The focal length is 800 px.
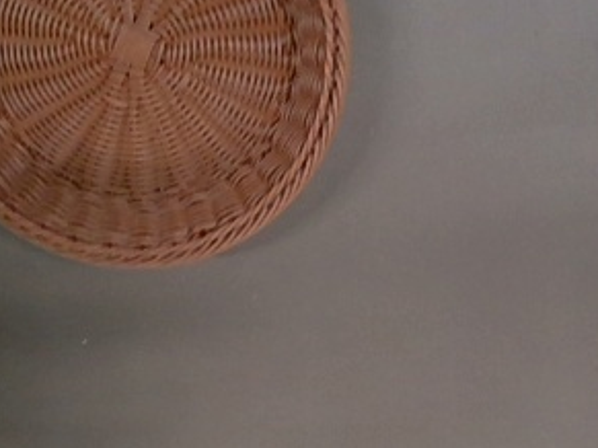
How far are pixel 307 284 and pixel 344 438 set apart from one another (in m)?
0.142

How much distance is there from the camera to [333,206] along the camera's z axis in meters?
0.612

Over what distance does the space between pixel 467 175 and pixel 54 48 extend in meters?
0.314

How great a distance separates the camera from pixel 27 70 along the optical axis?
0.575 meters

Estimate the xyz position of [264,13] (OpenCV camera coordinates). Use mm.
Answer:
(-24, -146, 564)

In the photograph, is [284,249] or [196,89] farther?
[284,249]

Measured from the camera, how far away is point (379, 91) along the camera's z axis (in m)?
0.591

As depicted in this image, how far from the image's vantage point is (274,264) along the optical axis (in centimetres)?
62.3

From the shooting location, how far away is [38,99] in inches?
22.82

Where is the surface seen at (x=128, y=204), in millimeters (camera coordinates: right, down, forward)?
(-124, -14, 591)

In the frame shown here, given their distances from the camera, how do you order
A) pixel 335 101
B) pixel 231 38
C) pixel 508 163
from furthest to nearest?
pixel 508 163, pixel 231 38, pixel 335 101

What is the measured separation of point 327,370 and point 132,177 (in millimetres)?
219

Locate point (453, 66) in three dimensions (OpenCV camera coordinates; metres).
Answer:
(0.113, -0.115, 0.587)

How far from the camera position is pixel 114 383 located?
2.127 feet

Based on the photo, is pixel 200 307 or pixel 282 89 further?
pixel 200 307

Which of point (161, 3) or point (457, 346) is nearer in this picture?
point (161, 3)

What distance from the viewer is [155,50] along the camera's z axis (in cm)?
57.0

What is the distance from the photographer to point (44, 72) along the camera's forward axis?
1.888 ft

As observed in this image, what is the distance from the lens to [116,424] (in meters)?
0.658

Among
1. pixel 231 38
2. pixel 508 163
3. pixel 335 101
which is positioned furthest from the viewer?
pixel 508 163

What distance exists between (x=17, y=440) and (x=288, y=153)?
33.8cm

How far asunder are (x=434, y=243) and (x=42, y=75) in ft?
1.032

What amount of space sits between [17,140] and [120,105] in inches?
3.06
